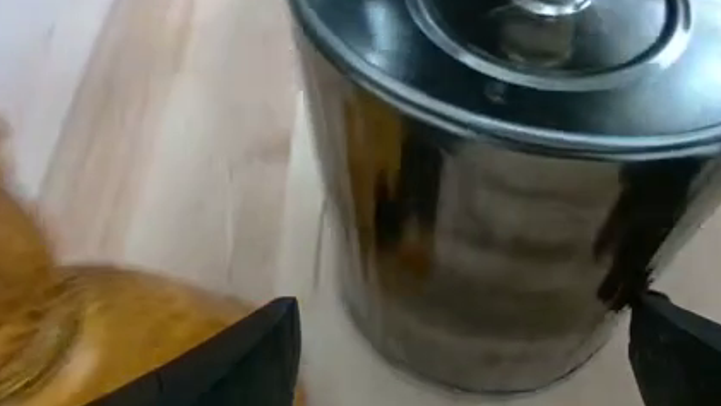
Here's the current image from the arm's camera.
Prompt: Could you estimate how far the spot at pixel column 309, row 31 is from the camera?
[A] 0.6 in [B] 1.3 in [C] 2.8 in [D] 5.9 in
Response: [C] 2.8 in

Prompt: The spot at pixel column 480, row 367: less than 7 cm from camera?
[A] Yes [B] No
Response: [B] No

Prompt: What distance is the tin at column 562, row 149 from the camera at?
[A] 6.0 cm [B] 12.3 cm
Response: [A] 6.0 cm

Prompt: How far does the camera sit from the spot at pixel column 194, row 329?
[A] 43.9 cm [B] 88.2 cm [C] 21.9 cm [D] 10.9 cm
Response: [D] 10.9 cm

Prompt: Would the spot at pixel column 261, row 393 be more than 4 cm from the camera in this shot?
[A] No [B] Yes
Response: [B] Yes

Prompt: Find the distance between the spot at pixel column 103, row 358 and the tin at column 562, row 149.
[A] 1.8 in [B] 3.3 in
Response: [B] 3.3 in

